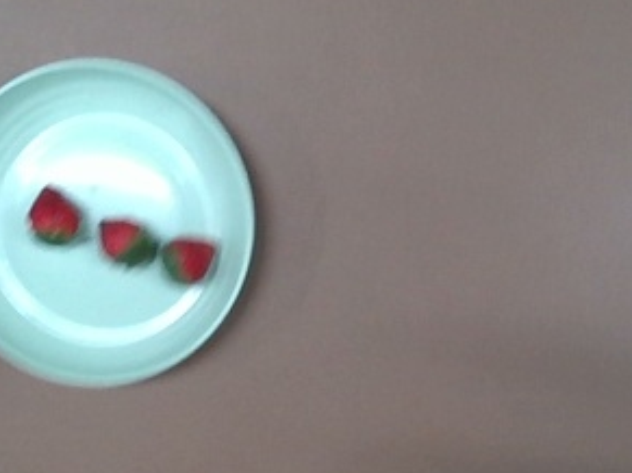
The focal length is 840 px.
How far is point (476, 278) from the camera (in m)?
0.54
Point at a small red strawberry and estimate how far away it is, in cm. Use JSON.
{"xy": [57, 220], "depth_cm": 51.0}
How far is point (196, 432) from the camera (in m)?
0.56
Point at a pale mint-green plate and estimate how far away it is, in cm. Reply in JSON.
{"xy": [105, 129], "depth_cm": 52.8}
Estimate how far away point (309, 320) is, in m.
0.55
